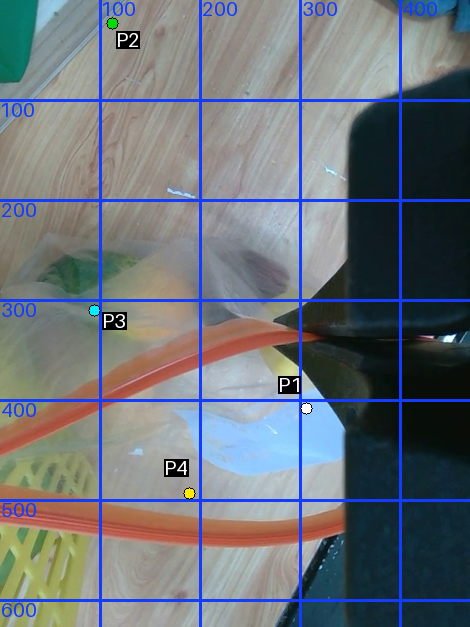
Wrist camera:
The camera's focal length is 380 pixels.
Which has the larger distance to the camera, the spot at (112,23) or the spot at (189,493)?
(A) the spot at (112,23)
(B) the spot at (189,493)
B
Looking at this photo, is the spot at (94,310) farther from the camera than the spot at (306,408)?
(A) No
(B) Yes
A
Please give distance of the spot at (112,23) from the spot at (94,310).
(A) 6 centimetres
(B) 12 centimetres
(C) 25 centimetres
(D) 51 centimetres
C
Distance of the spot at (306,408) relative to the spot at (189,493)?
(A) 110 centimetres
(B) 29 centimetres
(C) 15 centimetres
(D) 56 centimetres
C
